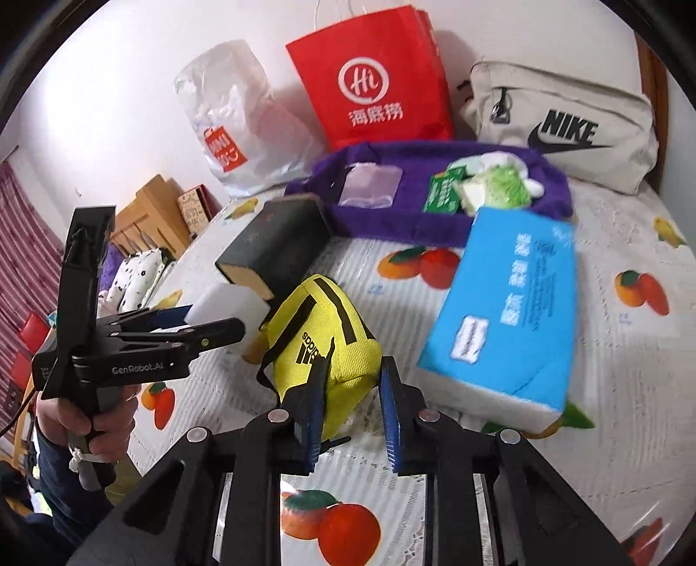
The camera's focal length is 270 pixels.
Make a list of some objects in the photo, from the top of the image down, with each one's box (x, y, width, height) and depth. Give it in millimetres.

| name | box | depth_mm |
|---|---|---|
| white plastic bag | [174, 40, 150, 157] | 392 |
| purple fabric tray | [286, 141, 287, 106] | 259 |
| clear plastic packet | [339, 163, 63, 46] | 369 |
| green packet | [423, 166, 43, 48] | 286 |
| wooden chair | [110, 175, 81, 84] | 792 |
| black box | [216, 195, 115, 115] | 248 |
| blue tissue pack | [418, 208, 158, 225] | 122 |

